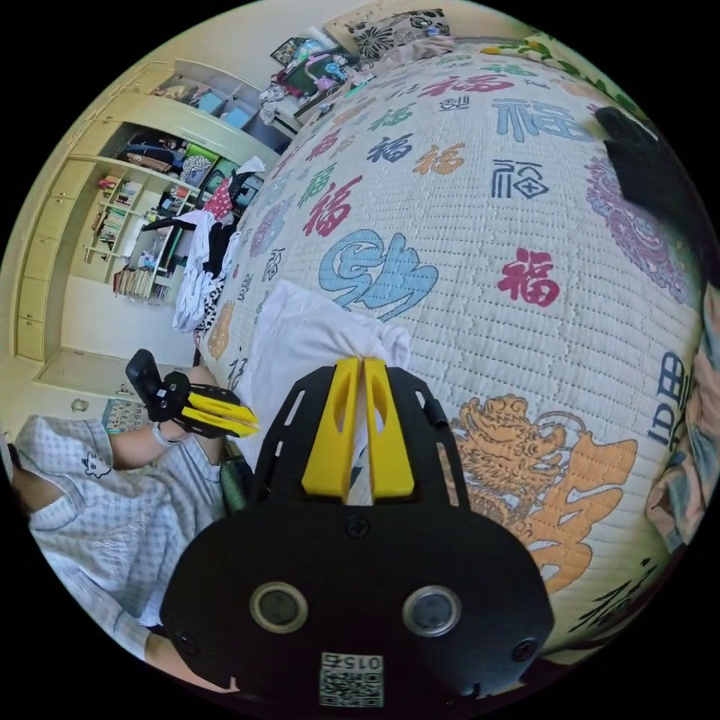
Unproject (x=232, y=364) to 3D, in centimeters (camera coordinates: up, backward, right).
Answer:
(0.3, -40.2, -26.4)

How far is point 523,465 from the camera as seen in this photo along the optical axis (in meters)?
0.104

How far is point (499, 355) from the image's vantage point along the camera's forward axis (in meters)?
0.126

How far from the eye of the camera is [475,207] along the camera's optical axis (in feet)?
0.460

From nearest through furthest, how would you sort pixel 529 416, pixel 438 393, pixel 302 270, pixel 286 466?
1. pixel 286 466
2. pixel 529 416
3. pixel 438 393
4. pixel 302 270

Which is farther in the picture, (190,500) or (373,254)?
(190,500)

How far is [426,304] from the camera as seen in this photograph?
0.164 meters

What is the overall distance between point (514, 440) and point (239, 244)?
2.587ft

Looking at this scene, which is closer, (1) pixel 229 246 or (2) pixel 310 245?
(2) pixel 310 245

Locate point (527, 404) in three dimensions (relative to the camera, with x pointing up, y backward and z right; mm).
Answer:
(-25, -109, 110)

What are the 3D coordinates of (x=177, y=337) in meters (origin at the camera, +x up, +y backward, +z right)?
(0.368, -2.120, -2.324)

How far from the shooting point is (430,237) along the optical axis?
0.547 feet

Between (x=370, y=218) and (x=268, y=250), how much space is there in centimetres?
26.9

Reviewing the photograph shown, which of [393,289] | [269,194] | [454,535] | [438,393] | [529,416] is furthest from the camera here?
[269,194]

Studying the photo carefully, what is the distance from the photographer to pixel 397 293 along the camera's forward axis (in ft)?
0.596

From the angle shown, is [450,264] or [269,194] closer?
[450,264]

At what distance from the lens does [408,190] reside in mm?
186

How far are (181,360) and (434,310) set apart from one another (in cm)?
326.0

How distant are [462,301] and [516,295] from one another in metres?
0.041

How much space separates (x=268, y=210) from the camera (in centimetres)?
46.2

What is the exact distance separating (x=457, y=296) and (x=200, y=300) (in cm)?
71.5

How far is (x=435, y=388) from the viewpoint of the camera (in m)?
0.152

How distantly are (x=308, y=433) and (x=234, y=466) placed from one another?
0.521 metres
